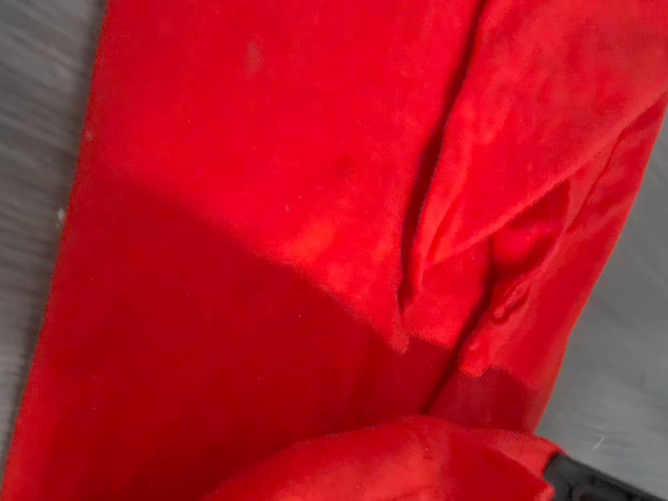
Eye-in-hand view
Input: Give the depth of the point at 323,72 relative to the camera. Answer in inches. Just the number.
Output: 5.9
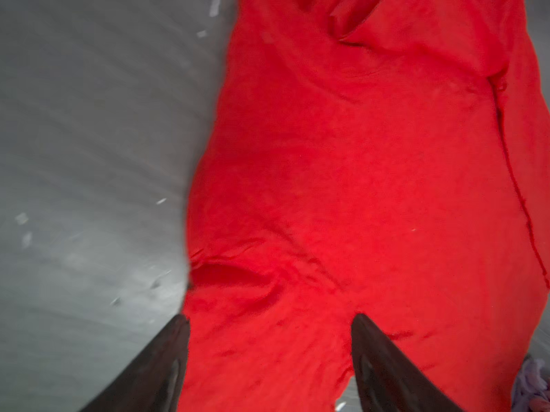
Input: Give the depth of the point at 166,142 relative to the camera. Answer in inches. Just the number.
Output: 5.5
